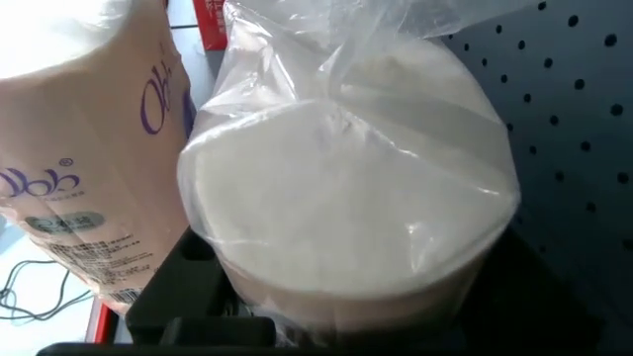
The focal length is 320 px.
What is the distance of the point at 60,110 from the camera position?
0.332 feet

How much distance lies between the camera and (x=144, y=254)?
16.6cm

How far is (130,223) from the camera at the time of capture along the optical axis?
14.8 cm

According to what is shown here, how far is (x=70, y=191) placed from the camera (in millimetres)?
122

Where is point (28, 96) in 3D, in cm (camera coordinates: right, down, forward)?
(-8.1, -2.4, 9.3)

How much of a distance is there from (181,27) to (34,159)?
45.7 centimetres

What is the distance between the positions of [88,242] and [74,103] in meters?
0.071

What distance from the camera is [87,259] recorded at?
154mm

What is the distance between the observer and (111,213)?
13.8 centimetres

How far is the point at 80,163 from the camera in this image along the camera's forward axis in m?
0.116

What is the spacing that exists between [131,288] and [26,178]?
0.306ft

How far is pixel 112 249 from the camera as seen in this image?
0.505ft

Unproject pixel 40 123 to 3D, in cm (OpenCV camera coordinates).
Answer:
(-8.3, -1.8, 10.0)

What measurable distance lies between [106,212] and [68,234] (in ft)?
0.062

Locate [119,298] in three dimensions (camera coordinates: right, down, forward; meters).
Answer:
(-0.110, 0.067, 0.188)

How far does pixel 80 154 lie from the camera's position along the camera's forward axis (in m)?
0.114
